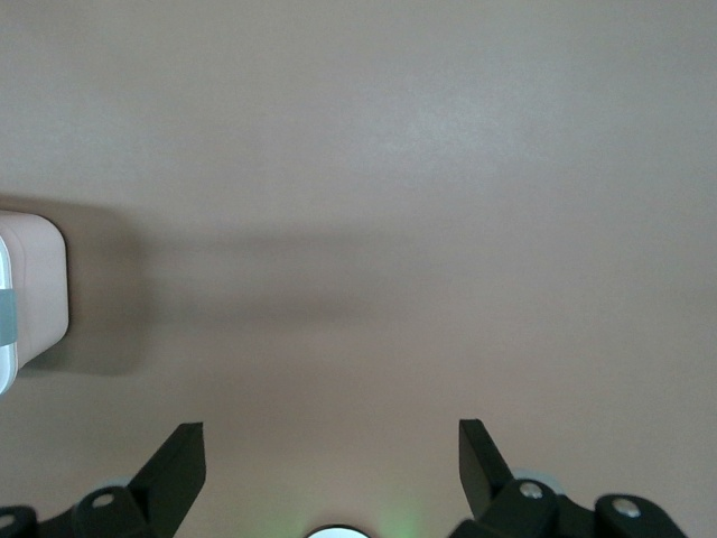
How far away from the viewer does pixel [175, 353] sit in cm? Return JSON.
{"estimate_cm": 64.7}
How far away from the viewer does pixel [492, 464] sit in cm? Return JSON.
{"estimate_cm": 11.7}
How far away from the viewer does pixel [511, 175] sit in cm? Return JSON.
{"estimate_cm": 57.6}
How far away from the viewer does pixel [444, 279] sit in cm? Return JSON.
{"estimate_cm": 60.8}
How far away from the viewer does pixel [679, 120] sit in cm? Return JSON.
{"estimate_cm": 55.2}
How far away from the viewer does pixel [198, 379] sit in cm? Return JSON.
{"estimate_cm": 65.5}
